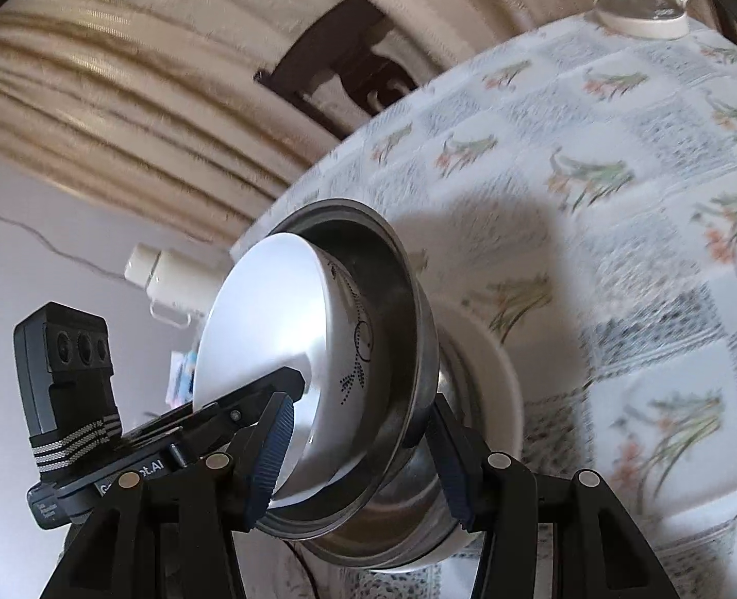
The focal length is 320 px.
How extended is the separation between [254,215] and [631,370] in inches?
42.24

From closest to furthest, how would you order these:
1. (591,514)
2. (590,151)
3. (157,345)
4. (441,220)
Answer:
(591,514), (590,151), (441,220), (157,345)

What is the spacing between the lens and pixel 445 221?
29.1cm

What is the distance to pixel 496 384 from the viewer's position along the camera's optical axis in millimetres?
159

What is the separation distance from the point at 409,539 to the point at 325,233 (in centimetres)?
15.9

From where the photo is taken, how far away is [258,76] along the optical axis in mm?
621

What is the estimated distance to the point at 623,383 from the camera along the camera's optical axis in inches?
5.30

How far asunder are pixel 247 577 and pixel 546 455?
0.380m

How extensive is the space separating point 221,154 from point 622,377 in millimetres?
977

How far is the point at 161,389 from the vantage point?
1.003 metres

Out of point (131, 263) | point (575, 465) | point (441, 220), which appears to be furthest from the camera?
point (131, 263)

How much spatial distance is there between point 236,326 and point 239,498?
0.413 feet

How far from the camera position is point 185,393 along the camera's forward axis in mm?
550

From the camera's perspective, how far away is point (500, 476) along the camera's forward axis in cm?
6.7

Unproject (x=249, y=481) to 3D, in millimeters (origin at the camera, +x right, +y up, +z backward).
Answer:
(-30, -46, -67)

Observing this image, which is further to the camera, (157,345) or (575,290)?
(157,345)

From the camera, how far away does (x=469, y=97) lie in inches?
13.43

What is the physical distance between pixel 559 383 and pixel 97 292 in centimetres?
136.2

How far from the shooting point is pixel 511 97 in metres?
0.288

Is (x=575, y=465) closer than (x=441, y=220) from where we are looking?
Yes

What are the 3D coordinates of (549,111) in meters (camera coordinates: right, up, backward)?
(0.184, 0.193, -0.243)

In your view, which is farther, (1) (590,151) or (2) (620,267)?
(1) (590,151)

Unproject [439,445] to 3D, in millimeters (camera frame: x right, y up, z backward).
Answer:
(23, -47, -94)
